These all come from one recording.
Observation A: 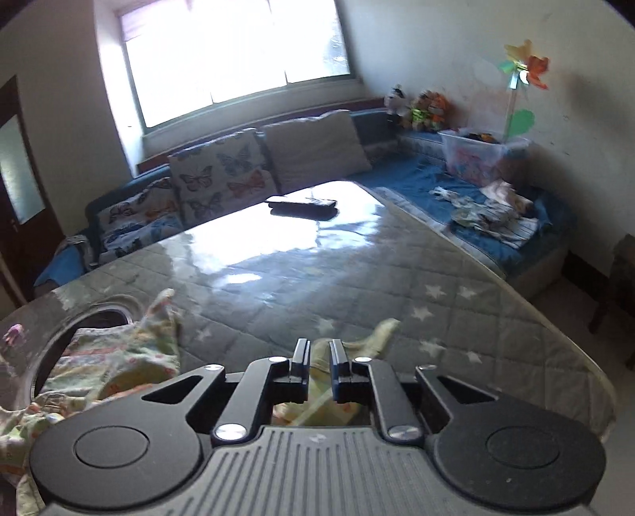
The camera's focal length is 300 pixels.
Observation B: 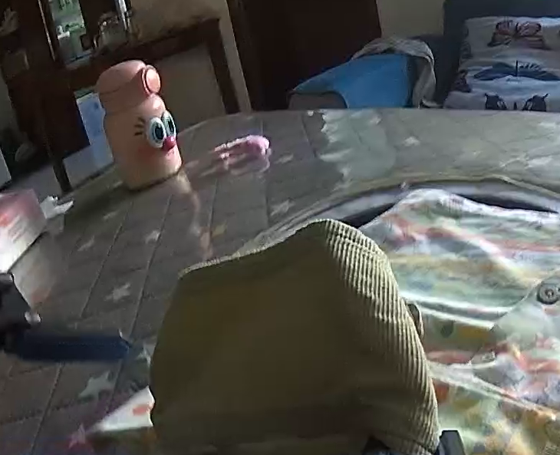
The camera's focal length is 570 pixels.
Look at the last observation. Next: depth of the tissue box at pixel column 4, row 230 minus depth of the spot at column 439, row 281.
The tissue box at pixel column 4, row 230 is farther by 25.2 centimetres.
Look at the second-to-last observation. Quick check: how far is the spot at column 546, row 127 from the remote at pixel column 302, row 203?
~126.7 centimetres
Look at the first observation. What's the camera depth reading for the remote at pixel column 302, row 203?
56.0 centimetres, roughly.
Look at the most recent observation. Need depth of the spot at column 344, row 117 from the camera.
Close to 75.3 centimetres.
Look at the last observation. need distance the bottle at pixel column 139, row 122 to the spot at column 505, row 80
Close to 134.2 centimetres.
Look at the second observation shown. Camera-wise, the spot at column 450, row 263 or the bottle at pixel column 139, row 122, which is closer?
The spot at column 450, row 263, it seems.
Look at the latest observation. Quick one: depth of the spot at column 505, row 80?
Depth: 164.6 centimetres.
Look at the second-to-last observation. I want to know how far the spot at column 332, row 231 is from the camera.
47.7 centimetres, roughly.
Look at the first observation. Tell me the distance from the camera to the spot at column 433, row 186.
About 134.6 centimetres.
